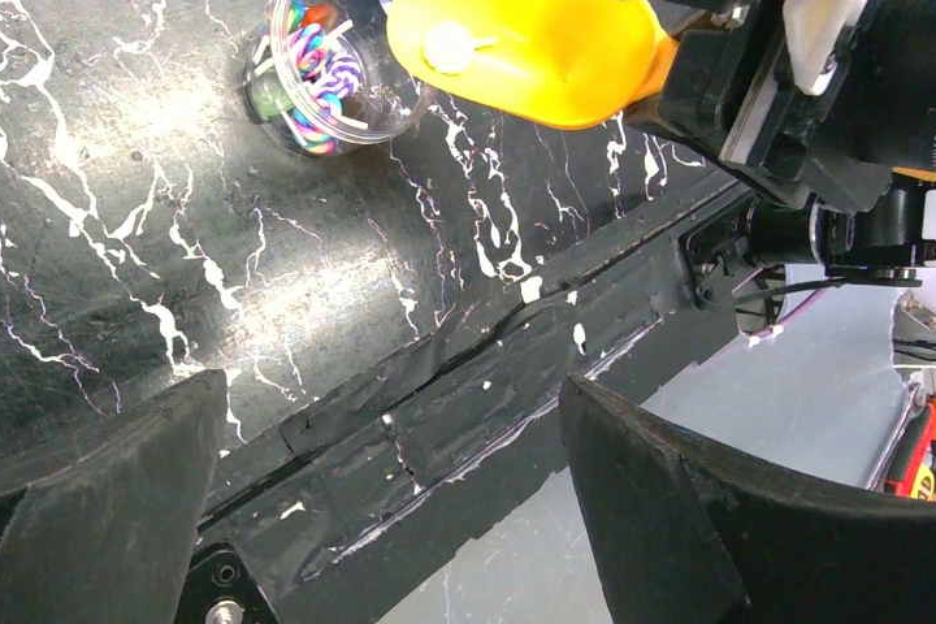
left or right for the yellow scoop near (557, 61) right
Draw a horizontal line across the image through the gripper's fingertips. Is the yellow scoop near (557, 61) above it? Yes.
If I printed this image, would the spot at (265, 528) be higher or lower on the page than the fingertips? The spot at (265, 528) is lower in the image.
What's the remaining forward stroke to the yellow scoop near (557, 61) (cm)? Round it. The yellow scoop near (557, 61) is 17 centimeters ahead.
